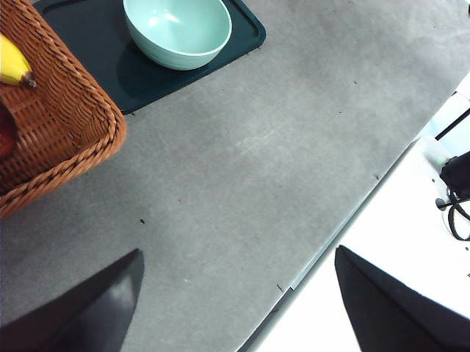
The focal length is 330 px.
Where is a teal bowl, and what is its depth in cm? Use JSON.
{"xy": [181, 34], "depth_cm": 43.3}
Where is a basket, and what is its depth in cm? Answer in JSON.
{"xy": [70, 125], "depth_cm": 32.2}
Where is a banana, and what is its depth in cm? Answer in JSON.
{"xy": [15, 69], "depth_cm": 29.4}
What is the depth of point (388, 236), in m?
0.431
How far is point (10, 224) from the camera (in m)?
0.289
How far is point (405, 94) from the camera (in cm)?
56.3
